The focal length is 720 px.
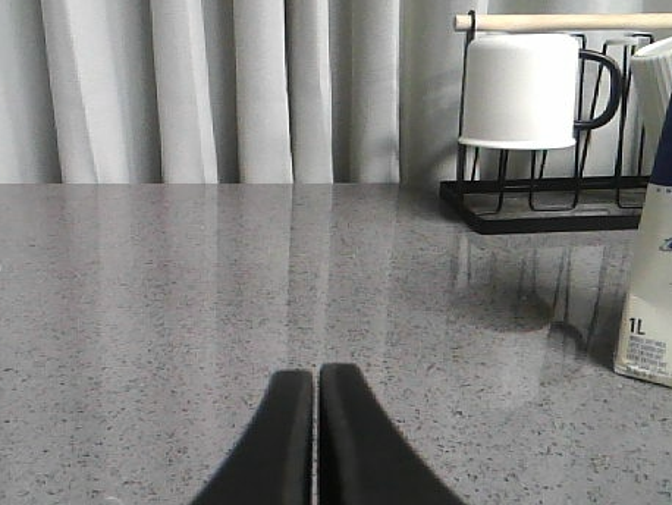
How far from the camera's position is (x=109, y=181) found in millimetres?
777

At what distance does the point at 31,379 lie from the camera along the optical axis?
38.6cm

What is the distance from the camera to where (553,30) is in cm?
64.1

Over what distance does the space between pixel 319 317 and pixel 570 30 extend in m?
0.37

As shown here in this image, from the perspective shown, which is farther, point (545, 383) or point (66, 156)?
point (66, 156)

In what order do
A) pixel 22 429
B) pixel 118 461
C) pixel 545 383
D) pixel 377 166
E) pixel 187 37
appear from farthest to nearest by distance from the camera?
1. pixel 377 166
2. pixel 187 37
3. pixel 545 383
4. pixel 22 429
5. pixel 118 461

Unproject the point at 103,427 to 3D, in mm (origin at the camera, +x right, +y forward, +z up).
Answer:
(-110, 344, -83)

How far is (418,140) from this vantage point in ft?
2.65

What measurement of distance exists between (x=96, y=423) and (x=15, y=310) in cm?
15.9

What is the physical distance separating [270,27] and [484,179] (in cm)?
27.2

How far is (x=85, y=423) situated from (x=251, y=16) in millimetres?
500

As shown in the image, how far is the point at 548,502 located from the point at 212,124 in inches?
22.83

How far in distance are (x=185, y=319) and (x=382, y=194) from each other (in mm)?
341

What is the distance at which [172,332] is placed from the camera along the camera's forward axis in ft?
1.44

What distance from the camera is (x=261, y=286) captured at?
509mm

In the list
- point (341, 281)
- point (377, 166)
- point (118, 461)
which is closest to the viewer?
point (118, 461)

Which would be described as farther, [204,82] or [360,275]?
[204,82]

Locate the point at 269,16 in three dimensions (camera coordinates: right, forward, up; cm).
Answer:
(-6.8, 72.7, 23.9)

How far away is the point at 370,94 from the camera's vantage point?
774 mm

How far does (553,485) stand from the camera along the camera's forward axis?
0.31 meters

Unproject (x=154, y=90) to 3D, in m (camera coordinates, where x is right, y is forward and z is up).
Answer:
(-0.196, 0.776, 0.176)

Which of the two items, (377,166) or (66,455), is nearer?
(66,455)

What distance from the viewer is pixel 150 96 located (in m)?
0.78
